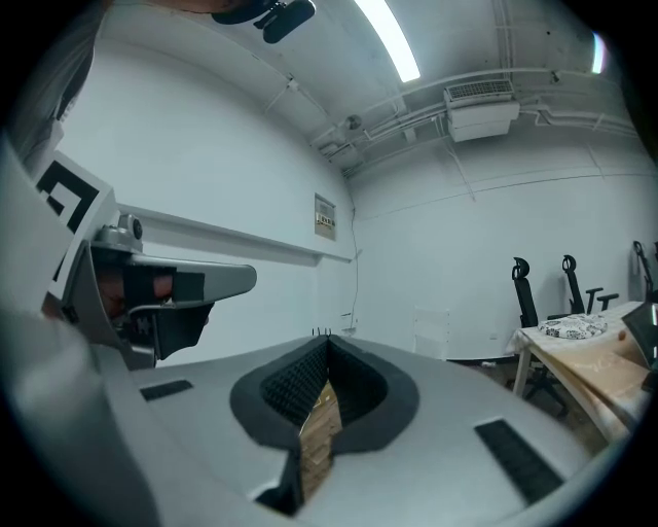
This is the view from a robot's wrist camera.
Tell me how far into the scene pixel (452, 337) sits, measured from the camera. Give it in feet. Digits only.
4.7

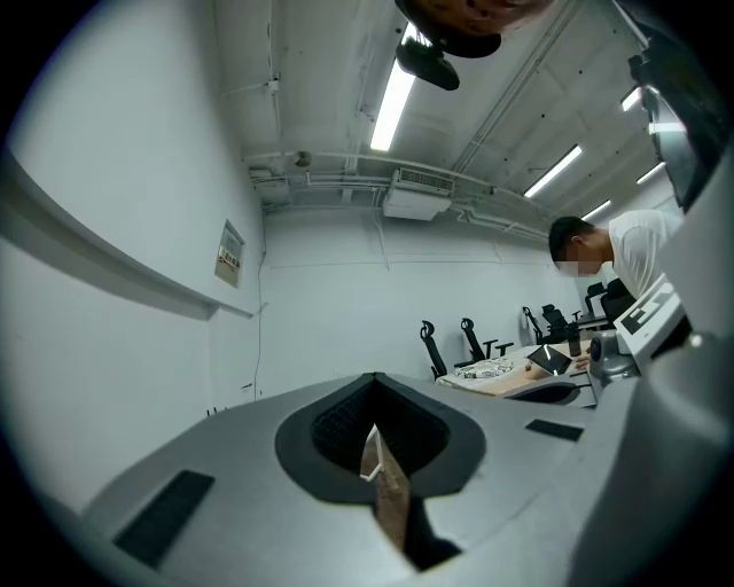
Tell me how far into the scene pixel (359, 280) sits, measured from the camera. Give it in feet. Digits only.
7.5

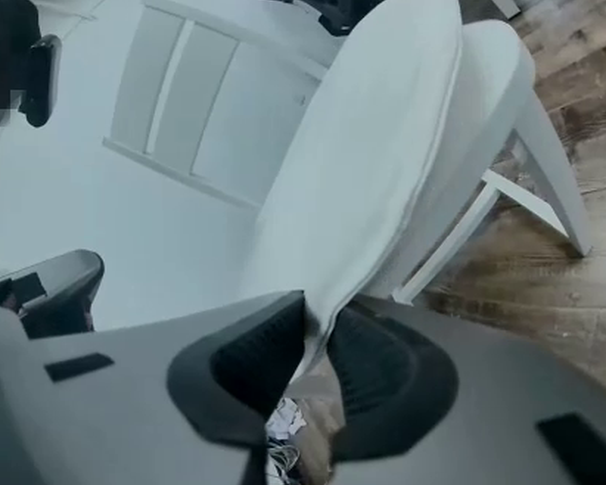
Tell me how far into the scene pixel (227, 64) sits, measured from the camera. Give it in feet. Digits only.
1.0

